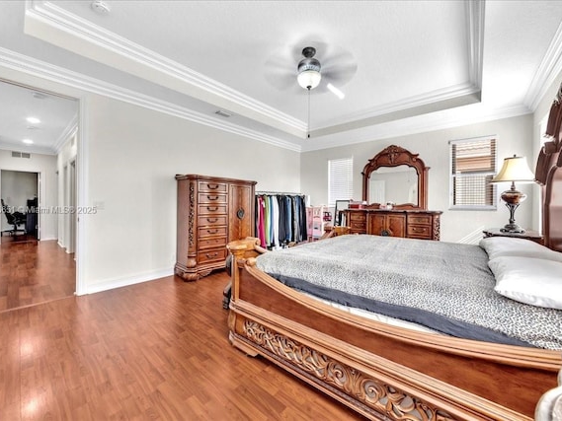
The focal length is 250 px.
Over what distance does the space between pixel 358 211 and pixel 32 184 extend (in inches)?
417

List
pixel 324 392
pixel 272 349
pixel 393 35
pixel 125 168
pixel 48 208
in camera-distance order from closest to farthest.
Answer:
1. pixel 324 392
2. pixel 272 349
3. pixel 393 35
4. pixel 125 168
5. pixel 48 208

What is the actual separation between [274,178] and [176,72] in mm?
2772

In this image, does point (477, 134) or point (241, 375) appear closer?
point (241, 375)

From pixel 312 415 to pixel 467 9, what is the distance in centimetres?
319

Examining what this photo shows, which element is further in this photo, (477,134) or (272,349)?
(477,134)

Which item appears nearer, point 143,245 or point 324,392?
point 324,392

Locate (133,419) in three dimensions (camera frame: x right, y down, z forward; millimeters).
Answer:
(-738, 1053, 1269)

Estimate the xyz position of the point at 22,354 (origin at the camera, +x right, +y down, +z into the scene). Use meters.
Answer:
(-1.81, 1.01, 1.79)

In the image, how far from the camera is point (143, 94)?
3302 mm

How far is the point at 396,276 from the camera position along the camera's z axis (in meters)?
1.26

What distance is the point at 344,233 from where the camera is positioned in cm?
336

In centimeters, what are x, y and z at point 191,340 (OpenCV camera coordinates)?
(-70, 102, 197)

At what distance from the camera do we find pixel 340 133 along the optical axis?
4910 mm

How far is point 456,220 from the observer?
12.9ft

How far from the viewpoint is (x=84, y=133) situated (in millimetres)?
2971

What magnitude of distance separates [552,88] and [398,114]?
5.96 feet

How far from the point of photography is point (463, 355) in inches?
37.3

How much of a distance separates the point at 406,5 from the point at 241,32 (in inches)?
58.7

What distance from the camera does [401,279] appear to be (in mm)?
1235

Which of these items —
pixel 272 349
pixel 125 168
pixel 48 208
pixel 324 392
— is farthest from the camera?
pixel 48 208

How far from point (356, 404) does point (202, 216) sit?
2900mm

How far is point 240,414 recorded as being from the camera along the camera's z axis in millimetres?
1294
